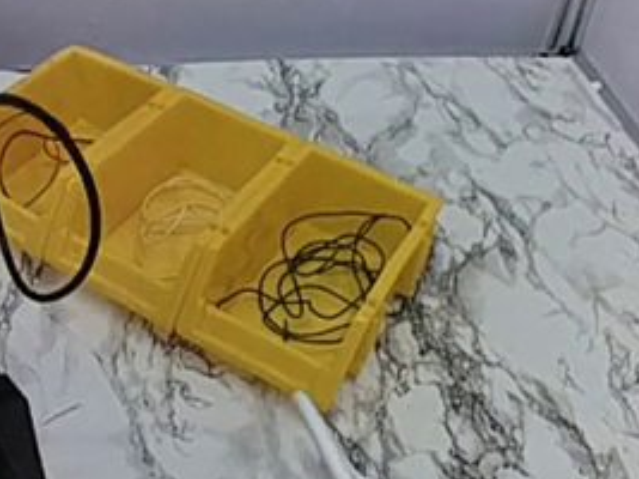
(1) Pixel (443, 108) is how far from the camera?
A. 83.2 cm
B. 257.3 cm
C. 121.2 cm
D. 176.6 cm
Solution: A
(2) Is pixel (341, 120) nearer than 100 cm to the camera or not?
A. Yes
B. No
Solution: A
(3) Distance of pixel (489, 473) from the lens?
A. 53.4 cm
B. 103.4 cm
C. 27.5 cm
Solution: A
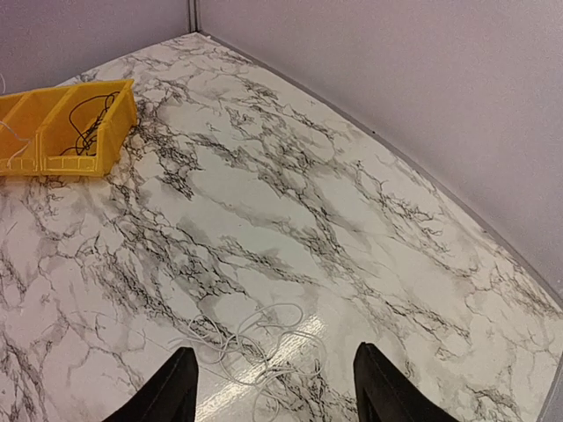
(4) Pixel (309, 18) is how far from the camera?
A. 94.7 cm
B. 179.8 cm
C. 49.8 cm
D. 341.6 cm
Solution: C
(5) Is pixel (374, 283) nearer than 20 cm to the camera or not?
A. No
B. Yes
Solution: A
(6) Distance of pixel (258, 17) from the lens?
A. 59.5 cm
B. 117.4 cm
Solution: A
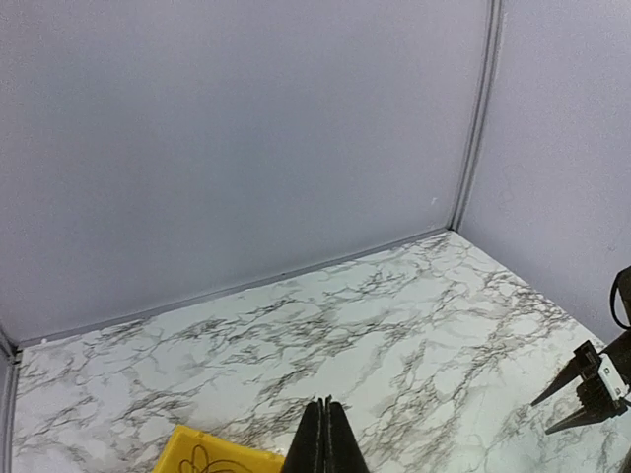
(7) Pixel (236, 312) is how far from the camera?
A. 88.6 cm
B. 42.0 cm
C. 61.0 cm
D. 128.5 cm
Solution: C
(8) Is pixel (256, 188) nearer than 80 cm to the camera or not?
A. No
B. Yes
Solution: B
(9) Distance of pixel (566, 390) from the lens?
A. 44.9 cm
B. 16.8 cm
C. 27.5 cm
D. 10.3 cm
Solution: A
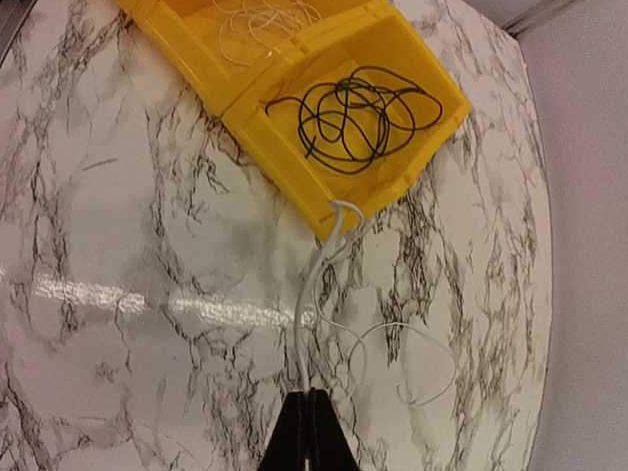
(10) Pixel (529, 285) is how far from the camera?
A. 40.9 cm
B. 75.4 cm
Solution: A
(11) Is pixel (199, 229) nearer than 20 cm to the camera or not?
A. No
B. Yes
Solution: A
(12) Distance of pixel (555, 146) from the lens?
A. 48.0 cm
B. 100.6 cm
C. 145.7 cm
D. 69.5 cm
Solution: A
